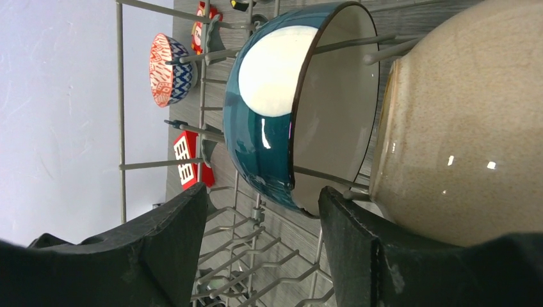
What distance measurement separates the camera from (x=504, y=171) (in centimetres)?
7.8

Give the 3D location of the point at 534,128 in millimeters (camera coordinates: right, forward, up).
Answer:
(71, 73, 8)

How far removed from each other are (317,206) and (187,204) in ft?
0.245

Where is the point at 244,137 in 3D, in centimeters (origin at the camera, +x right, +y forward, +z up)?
(-1.1, 12.7, 0.9)

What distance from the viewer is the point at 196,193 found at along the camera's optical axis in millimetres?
125

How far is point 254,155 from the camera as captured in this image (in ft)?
0.413

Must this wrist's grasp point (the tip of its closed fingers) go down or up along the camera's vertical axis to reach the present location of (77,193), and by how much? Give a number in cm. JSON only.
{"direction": "down", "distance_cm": 6.4}

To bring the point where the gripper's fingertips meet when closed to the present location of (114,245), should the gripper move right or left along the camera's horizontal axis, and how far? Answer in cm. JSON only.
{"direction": "left", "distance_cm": 3.4}

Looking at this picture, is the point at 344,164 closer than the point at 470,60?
No

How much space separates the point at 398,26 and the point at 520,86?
0.156m

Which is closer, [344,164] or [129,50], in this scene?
[344,164]

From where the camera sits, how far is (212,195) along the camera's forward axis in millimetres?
468

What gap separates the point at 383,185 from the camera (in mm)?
101

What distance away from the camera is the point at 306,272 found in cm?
30.6

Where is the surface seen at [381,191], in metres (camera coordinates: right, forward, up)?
(0.042, 0.103, -0.013)

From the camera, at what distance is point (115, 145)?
628 mm

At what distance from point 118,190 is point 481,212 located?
0.731 metres

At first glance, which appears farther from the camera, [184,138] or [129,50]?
[129,50]

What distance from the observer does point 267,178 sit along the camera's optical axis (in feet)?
0.420

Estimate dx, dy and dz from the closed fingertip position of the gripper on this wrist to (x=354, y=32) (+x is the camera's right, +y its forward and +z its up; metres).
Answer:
(0.051, 0.005, 0.087)

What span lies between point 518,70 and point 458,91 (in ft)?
0.045

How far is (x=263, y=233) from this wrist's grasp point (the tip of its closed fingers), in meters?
0.223

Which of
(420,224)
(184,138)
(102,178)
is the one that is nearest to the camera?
(420,224)

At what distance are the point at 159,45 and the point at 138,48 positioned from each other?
0.189 m

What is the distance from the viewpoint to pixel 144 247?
73 mm

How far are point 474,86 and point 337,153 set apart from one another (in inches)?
4.90

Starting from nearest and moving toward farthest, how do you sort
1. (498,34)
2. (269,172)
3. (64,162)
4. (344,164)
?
(498,34) < (269,172) < (344,164) < (64,162)
